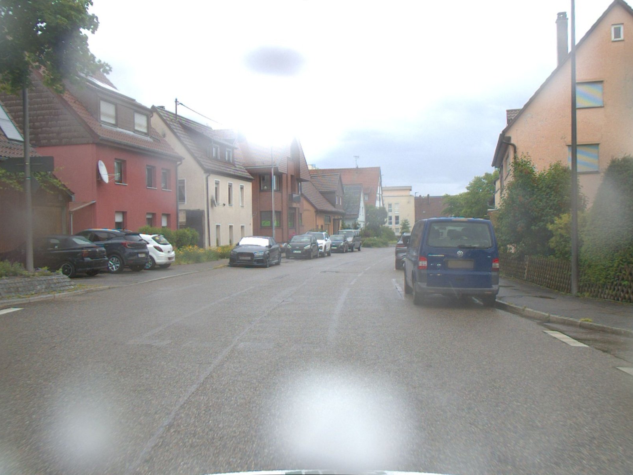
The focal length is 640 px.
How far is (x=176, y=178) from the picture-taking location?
36.1m

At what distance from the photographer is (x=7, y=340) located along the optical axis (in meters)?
9.08

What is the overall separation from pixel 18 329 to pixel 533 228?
15.0m

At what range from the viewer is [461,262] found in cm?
1401

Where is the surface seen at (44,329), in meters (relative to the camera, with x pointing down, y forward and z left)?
(1.40, 10.18, 4.37)

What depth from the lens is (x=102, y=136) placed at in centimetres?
2861

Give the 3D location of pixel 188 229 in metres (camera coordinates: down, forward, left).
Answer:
(-0.48, 40.00, 8.02)

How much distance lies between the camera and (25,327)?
415 inches

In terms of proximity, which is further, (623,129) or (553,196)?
(623,129)

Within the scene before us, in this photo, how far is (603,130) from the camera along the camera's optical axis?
89.7 feet

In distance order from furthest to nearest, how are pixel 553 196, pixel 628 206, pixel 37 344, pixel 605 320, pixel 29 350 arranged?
pixel 553 196, pixel 628 206, pixel 605 320, pixel 37 344, pixel 29 350

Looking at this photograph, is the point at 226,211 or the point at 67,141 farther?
the point at 226,211

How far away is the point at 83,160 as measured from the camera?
28.5 metres

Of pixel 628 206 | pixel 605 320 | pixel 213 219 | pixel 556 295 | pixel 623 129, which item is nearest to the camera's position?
pixel 605 320

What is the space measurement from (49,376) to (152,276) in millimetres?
16254

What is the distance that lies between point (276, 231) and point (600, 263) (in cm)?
4152

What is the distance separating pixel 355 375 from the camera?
719 cm

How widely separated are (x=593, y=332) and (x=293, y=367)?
605 centimetres

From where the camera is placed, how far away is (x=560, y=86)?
2775cm

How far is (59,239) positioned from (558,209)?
15.9m

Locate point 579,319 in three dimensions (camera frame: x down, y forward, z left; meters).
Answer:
(1.41, 11.58, -4.72)

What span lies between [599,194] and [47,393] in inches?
504

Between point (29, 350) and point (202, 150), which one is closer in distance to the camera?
point (29, 350)
